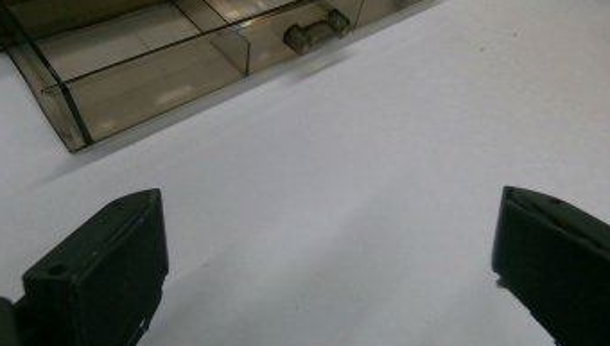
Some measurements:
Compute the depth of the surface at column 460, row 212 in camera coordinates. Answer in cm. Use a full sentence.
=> The distance from the camera to the surface at column 460, row 212 is 15.2 centimetres.
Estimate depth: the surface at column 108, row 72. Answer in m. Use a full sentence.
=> From the lens, the surface at column 108, row 72 is about 0.124 metres away.
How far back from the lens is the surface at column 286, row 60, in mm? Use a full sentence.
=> The depth of the surface at column 286, row 60 is 190 millimetres.
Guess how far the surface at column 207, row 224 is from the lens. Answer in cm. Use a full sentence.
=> Looking through the camera, the surface at column 207, row 224 is about 13.2 centimetres away.
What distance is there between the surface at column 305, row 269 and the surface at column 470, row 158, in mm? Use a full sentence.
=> The actual distance between the surface at column 305, row 269 and the surface at column 470, row 158 is close to 92 millimetres.
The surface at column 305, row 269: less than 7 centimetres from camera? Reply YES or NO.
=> NO
